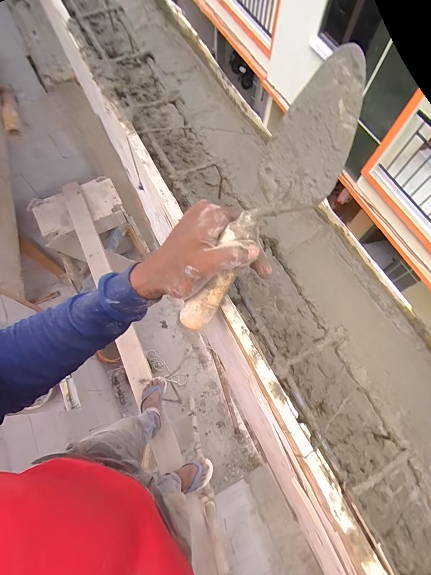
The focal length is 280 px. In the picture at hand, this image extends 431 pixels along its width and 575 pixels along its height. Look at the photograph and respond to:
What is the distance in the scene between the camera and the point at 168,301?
2838 mm

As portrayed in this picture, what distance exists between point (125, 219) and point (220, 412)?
70.82 inches

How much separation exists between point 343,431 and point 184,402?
7.751 feet

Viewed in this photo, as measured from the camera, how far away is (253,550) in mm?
1317

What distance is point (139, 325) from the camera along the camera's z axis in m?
2.853

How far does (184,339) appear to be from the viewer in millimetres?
2707

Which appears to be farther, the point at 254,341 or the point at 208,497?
the point at 208,497

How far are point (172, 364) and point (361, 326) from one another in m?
2.421

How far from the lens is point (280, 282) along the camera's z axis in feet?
1.392

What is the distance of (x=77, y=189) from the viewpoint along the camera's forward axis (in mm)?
1843

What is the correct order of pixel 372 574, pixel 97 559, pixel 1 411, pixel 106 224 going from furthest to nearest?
1. pixel 106 224
2. pixel 1 411
3. pixel 97 559
4. pixel 372 574

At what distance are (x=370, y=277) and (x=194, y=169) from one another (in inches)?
12.17

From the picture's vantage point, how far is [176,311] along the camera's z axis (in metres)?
2.813

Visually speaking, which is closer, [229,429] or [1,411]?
[1,411]

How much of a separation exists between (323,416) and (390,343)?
151mm

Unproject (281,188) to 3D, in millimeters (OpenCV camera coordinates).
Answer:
(64, -96, 270)

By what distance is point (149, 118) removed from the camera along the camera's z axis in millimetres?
563

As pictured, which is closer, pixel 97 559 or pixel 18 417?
pixel 97 559

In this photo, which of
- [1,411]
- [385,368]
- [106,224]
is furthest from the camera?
[106,224]

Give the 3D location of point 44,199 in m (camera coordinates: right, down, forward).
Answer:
(-1.155, -0.594, 1.885)

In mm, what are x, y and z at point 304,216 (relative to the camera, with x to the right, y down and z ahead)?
(147, -116, 460)

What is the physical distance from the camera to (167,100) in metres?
0.427

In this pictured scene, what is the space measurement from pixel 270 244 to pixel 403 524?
1.152 feet
